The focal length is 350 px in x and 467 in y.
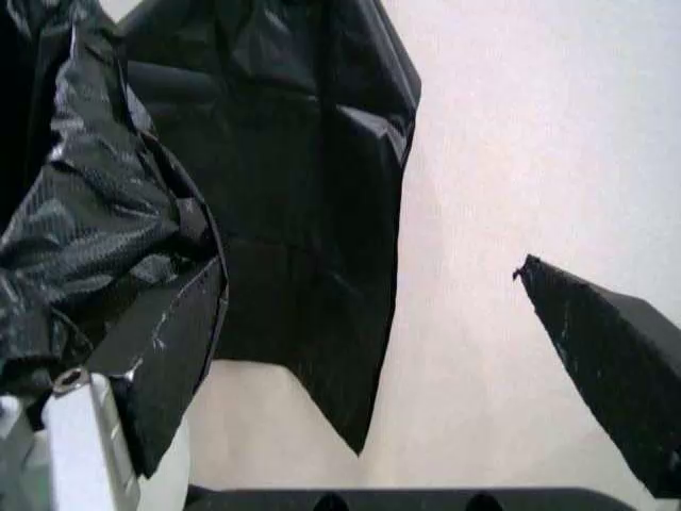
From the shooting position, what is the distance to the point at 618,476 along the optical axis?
1.268 feet

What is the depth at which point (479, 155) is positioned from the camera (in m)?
0.329

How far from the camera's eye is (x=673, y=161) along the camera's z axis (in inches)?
12.27

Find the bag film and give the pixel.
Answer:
(117, 245)

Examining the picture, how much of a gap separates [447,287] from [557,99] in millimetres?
165

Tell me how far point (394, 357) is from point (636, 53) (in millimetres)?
307

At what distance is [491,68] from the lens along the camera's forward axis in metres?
0.313

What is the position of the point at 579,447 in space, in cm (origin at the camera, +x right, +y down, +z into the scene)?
(27.4, 15.9, 38.3)

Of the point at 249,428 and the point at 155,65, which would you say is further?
the point at 249,428

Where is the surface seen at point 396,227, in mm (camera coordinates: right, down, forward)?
(48, -19, 277)

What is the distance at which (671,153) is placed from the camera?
0.311 meters

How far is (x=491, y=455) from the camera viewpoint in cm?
39.6

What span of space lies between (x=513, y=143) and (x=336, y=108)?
0.169 m

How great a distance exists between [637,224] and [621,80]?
103 millimetres

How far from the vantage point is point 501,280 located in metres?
0.352

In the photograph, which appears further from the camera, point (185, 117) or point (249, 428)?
point (249, 428)

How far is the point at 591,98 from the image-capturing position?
30.9cm
